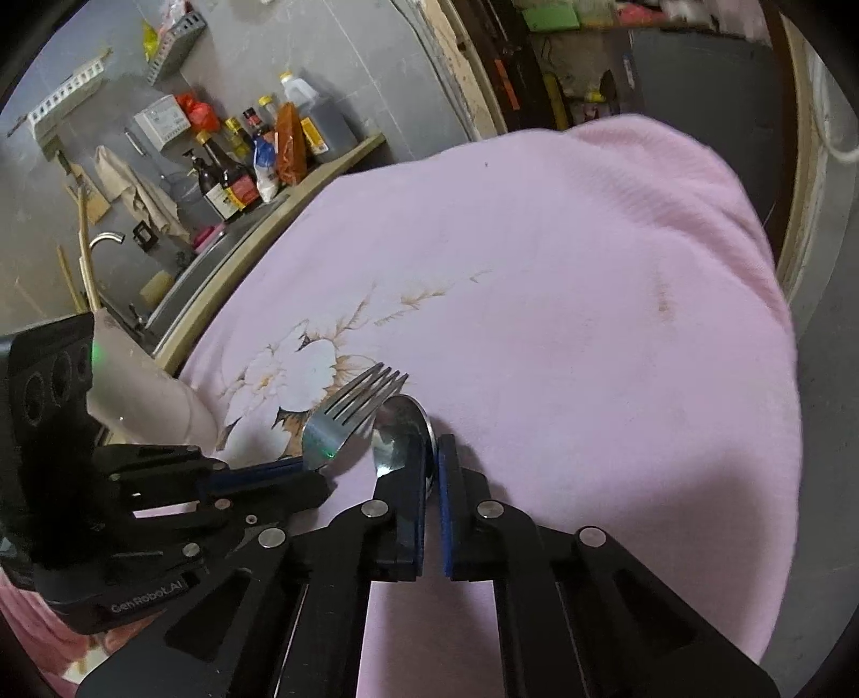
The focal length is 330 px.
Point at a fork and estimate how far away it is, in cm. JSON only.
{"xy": [342, 416], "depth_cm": 14.4}
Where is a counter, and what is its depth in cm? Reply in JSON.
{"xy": [278, 209], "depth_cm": 52.7}
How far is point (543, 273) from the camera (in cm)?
15.9
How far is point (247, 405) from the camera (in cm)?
20.0
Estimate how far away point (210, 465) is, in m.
0.130
